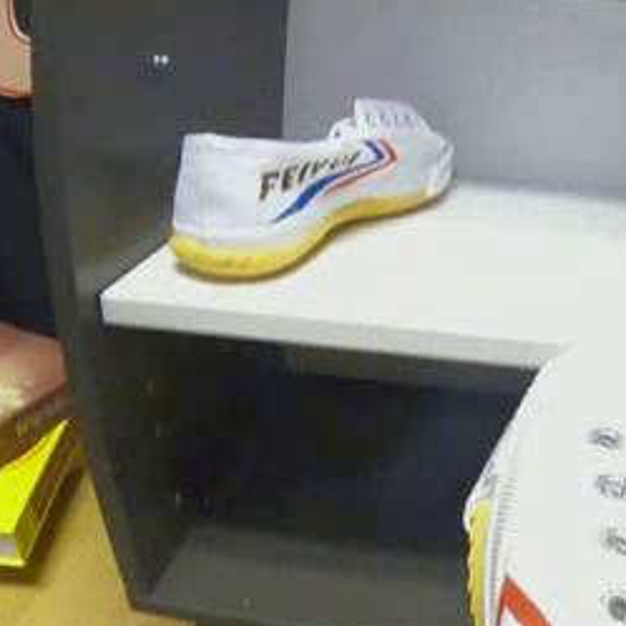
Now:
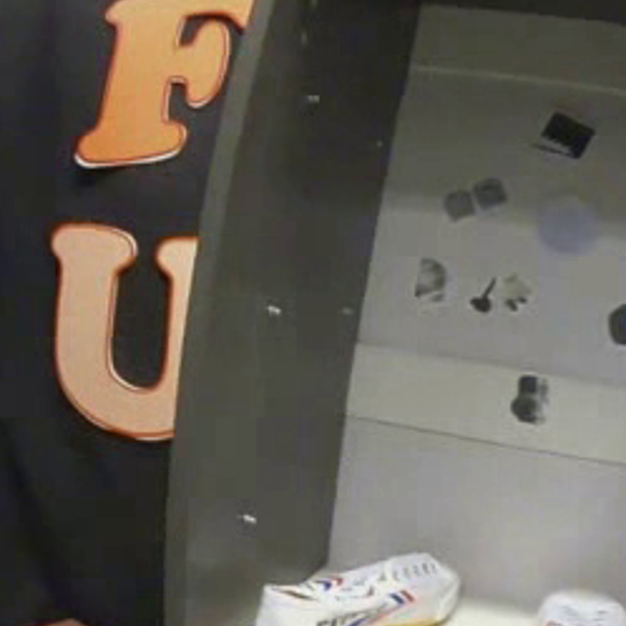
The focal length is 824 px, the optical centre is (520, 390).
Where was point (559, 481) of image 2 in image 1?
[570, 23]
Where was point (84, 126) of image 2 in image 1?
out of view
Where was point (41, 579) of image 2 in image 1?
out of view
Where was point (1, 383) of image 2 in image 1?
out of view
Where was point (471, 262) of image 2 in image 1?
out of view
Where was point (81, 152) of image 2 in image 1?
out of view
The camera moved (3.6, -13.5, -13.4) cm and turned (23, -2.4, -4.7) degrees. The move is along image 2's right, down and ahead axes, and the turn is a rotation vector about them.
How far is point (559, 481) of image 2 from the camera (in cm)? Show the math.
Match in image 1: (570, 23)
Lens distortion: too large to triangulate
Depth: about 69.8 cm
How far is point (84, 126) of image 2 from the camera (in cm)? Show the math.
Match in image 1: out of view, so can't triangulate
Depth: about 91.1 cm
